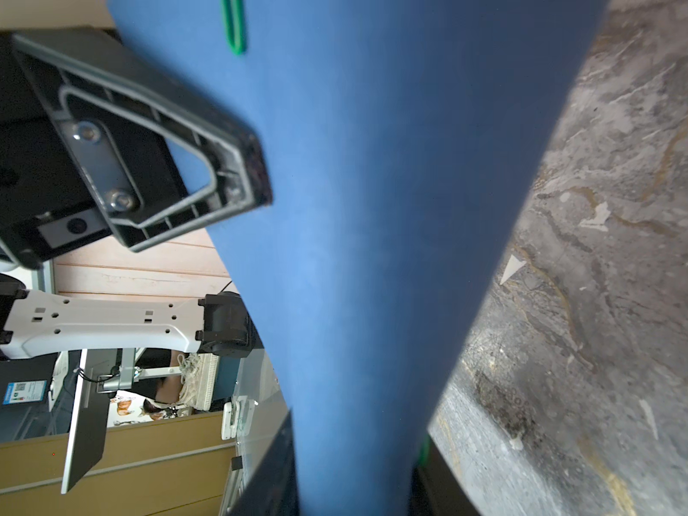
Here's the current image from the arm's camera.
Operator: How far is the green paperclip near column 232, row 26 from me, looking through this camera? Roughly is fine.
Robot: about 52 mm
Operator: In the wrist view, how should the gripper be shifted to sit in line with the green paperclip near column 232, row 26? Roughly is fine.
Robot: left 22 mm, then up 99 mm
